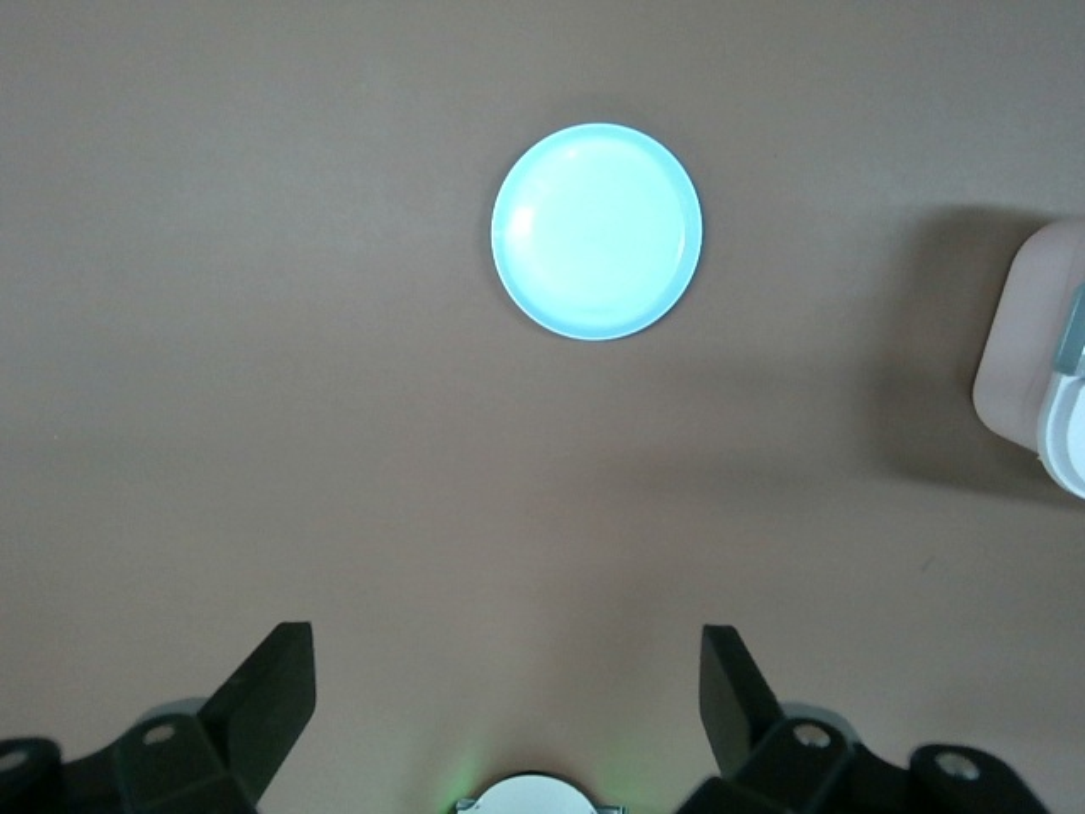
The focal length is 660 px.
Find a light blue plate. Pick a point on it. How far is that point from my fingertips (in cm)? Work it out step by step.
Where the fingertips would meet: at (506, 662), depth ≈ 16.4 cm
Light blue plate: at (595, 233), depth ≈ 59.0 cm
Ahead = object depth − fingertip depth = 59.0 − 16.4 = 42.6 cm
Right of the fingertips ≈ 5.3 cm
Down from the fingertips ≈ -22.5 cm
Distance = √(ahead² + right² + down²) = √(42.6² + 5.3² + (-22.5)²) = 48.5 cm
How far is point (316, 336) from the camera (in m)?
0.63
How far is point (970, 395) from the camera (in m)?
0.61
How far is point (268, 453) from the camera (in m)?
0.65
